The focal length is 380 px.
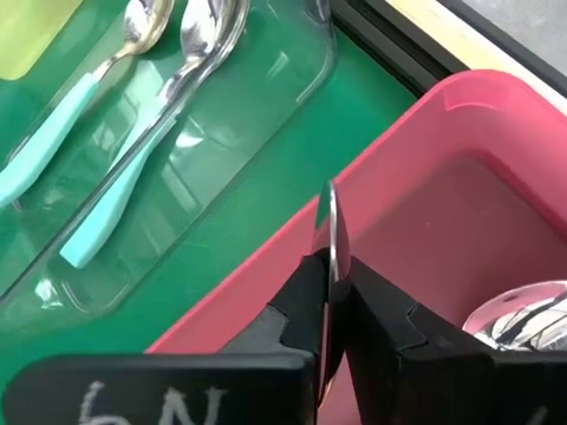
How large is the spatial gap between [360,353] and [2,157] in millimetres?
316

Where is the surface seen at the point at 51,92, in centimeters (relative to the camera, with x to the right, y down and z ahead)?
(-16.8, -8.7, 28.2)

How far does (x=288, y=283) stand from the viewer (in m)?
0.086

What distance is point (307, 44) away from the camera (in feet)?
0.706

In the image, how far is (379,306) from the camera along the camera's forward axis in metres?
0.074

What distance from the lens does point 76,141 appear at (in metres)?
0.266

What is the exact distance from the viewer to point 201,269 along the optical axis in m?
0.222

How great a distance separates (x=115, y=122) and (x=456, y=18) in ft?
0.693

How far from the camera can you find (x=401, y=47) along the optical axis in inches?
7.26

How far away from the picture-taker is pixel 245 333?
6.5 centimetres

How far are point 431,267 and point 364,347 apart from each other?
11.0cm

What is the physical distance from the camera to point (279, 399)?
35 millimetres

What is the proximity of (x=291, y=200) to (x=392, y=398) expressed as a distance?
0.490ft

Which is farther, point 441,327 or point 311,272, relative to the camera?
point 311,272

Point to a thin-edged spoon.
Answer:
[331,255]

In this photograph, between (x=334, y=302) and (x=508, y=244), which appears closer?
(x=334, y=302)

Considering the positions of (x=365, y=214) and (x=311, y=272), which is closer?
(x=311, y=272)

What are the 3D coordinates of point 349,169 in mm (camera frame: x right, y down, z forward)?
(23, -15, 131)
